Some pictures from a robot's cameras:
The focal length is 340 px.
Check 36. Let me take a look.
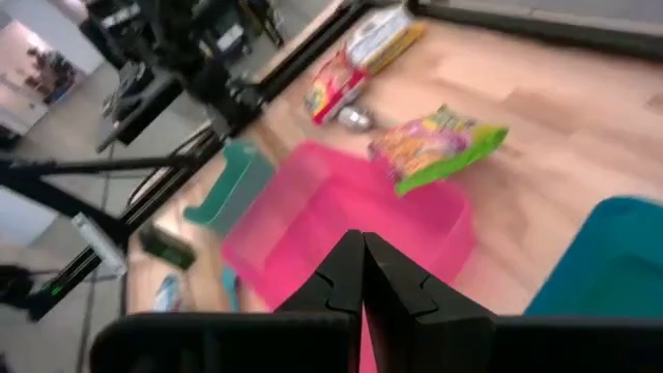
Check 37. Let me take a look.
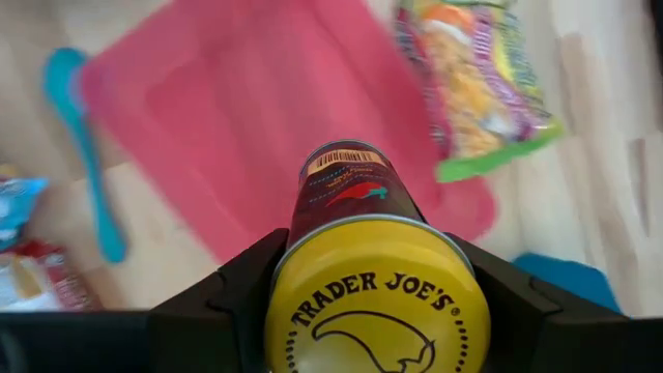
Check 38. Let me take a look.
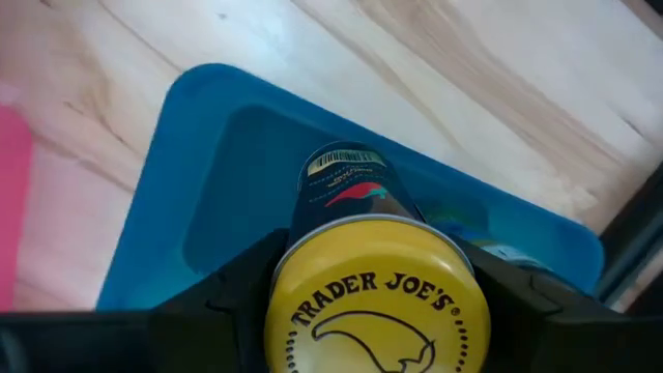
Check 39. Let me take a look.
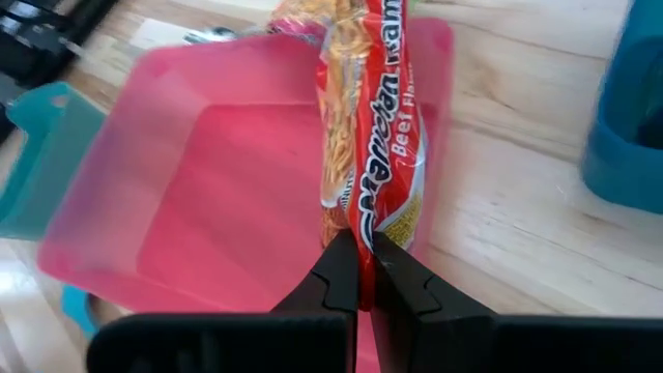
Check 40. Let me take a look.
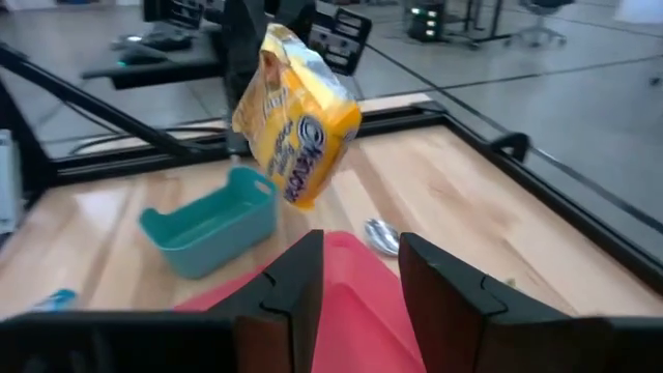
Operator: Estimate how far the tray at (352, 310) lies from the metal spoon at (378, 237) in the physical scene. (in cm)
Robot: Just about 9.4 cm.
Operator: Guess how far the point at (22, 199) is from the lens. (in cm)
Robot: About 51.2 cm.
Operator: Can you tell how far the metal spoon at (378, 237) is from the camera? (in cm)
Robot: Roughly 40.4 cm from the viewpoint.
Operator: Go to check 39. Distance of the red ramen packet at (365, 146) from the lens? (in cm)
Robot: Its depth is about 10.1 cm.
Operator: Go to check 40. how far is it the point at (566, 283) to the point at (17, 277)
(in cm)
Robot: The distance is about 63.0 cm.
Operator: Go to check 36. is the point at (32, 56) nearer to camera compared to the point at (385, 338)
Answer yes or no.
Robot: No.
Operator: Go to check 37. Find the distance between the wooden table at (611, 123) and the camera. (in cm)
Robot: Roughly 32.5 cm.
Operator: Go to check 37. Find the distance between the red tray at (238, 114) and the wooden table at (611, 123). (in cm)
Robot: Close to 35.3 cm.
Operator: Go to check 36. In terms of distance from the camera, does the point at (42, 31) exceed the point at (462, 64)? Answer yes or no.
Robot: Yes.
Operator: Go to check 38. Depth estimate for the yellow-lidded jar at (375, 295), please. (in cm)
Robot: That's 6.5 cm.
